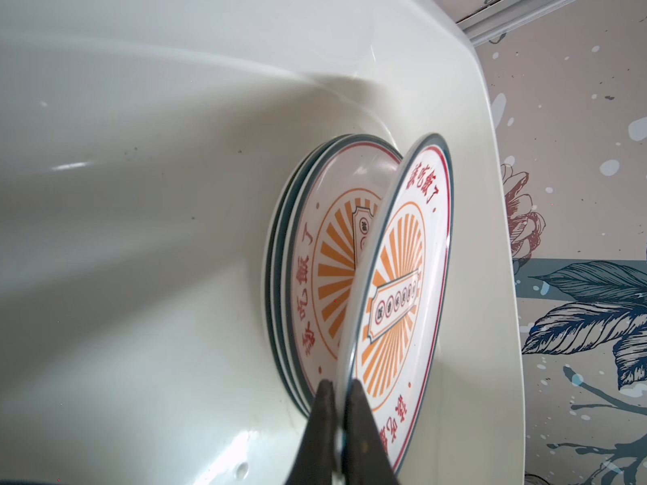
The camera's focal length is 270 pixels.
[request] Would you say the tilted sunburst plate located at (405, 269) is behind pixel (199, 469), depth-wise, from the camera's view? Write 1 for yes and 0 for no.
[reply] 1
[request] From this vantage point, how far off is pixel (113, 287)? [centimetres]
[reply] Approximately 9.7 centimetres.
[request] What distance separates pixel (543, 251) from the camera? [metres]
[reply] Approximately 0.517 metres.
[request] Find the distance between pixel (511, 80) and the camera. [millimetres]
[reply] Approximately 473 millimetres.
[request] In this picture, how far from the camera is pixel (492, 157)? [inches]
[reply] Approximately 8.3 inches.
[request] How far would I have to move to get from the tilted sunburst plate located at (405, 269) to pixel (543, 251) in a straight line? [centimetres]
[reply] Approximately 52.9 centimetres.
